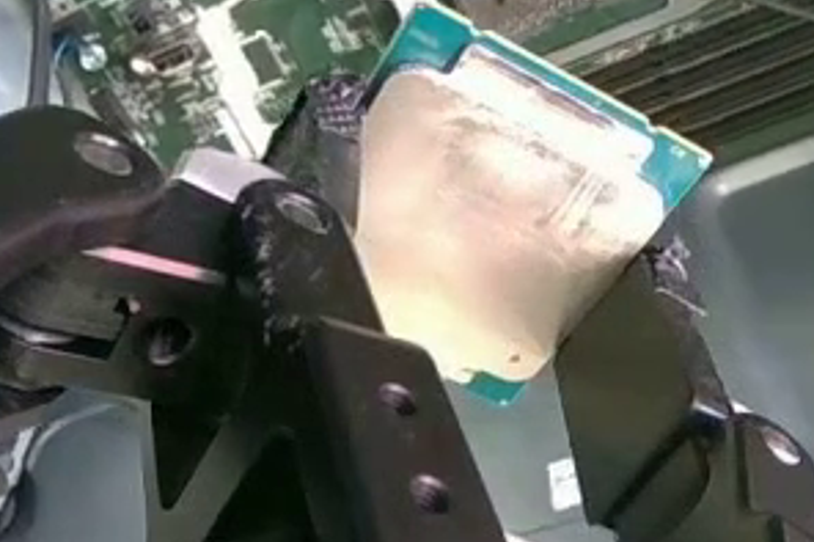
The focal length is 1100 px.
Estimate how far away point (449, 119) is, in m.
0.14
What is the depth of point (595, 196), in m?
0.14
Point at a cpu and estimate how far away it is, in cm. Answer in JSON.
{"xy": [488, 199], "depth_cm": 14.4}
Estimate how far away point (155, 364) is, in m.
0.11
